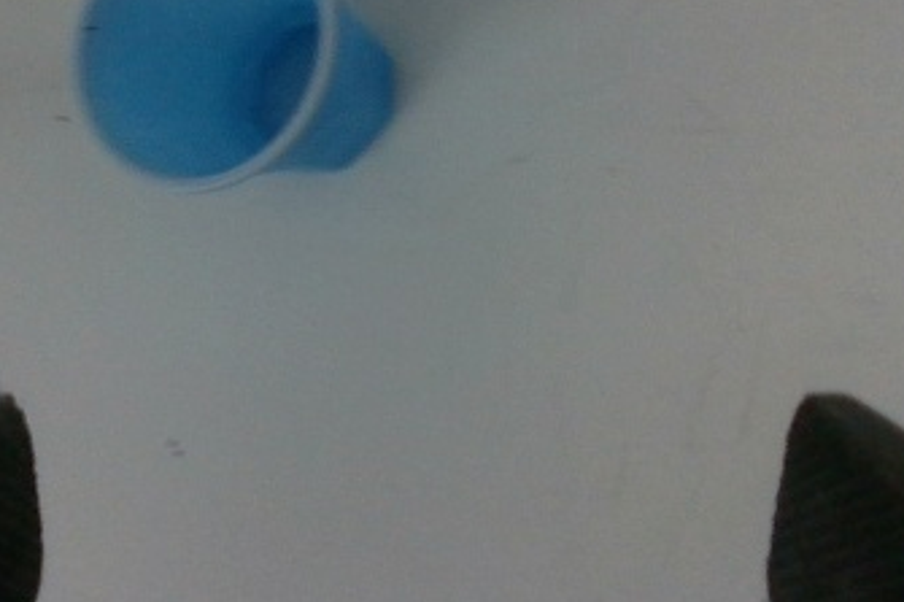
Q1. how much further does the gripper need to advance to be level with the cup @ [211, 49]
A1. around 238 mm

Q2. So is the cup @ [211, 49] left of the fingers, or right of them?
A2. left

